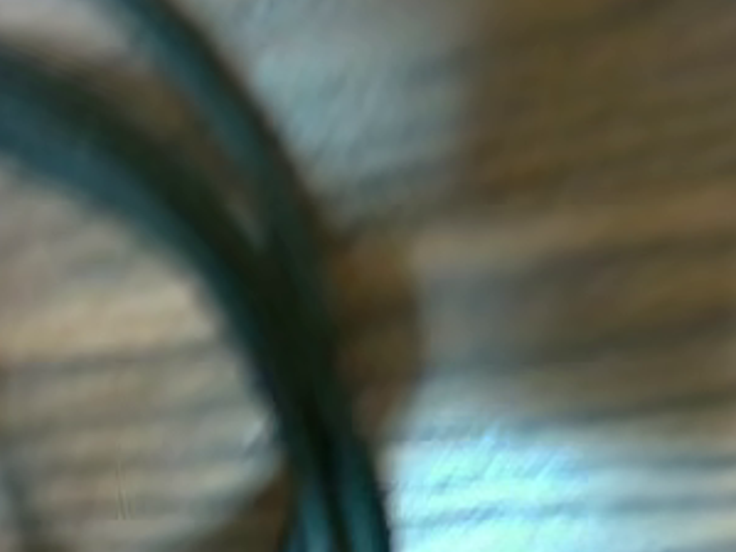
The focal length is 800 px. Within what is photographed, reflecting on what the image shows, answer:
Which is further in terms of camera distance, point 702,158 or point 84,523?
point 84,523

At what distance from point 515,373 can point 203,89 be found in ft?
0.138

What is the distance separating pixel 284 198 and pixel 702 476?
5.4cm

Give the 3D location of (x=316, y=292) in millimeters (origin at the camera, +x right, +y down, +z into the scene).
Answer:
(-5, 2, 83)

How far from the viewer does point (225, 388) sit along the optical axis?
8.9 cm

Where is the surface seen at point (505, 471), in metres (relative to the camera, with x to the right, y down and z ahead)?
(0.016, 0.022, 0.088)

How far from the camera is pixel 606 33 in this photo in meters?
0.070

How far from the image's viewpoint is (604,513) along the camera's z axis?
0.088m

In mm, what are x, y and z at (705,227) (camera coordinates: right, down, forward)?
(32, -5, 75)

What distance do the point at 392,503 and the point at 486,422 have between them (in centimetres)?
1.6

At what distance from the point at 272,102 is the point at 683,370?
49 mm

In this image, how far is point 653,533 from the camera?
8.8 cm

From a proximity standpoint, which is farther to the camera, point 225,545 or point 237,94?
point 225,545

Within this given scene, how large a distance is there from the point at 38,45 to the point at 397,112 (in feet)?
0.113

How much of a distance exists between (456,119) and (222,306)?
0.102ft

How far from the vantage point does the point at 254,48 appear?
7.5cm

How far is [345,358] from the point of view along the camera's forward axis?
0.086m

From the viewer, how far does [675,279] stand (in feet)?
0.252

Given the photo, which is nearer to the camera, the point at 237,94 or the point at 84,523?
the point at 237,94

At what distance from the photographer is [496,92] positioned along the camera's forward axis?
0.240 ft

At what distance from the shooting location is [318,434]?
88 millimetres
